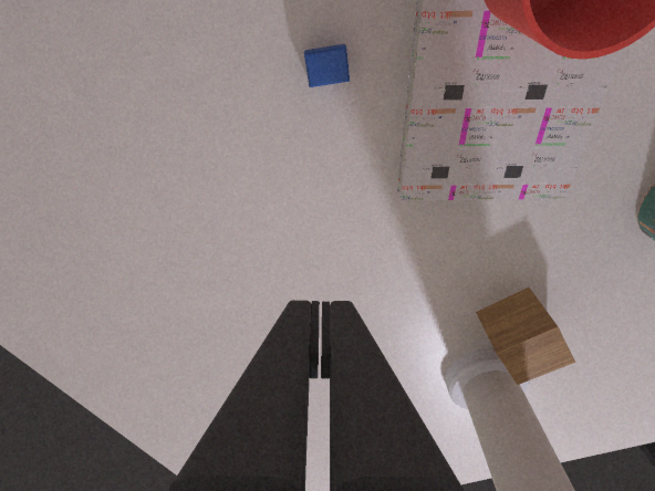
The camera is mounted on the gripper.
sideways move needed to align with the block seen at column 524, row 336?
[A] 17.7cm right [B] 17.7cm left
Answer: A
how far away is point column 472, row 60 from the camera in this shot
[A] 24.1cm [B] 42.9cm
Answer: A
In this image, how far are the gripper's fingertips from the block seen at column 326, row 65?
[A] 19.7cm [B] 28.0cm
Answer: A
